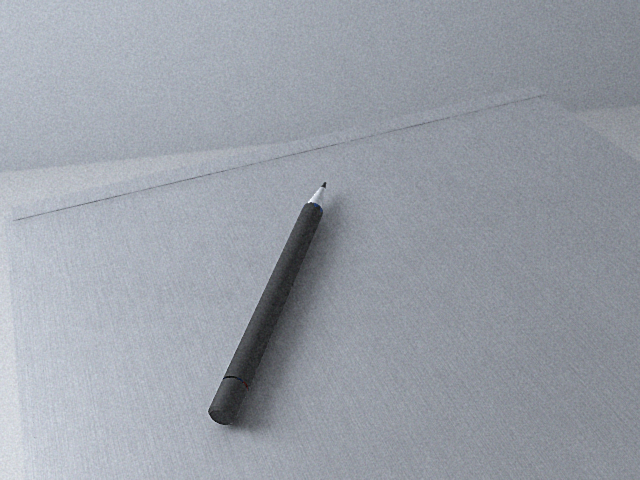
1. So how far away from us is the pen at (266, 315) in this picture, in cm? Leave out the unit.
25.6
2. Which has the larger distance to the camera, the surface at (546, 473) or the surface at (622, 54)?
surface at (622, 54)
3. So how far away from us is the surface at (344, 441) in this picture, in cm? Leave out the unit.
22.4
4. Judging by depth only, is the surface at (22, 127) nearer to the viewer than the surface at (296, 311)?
no
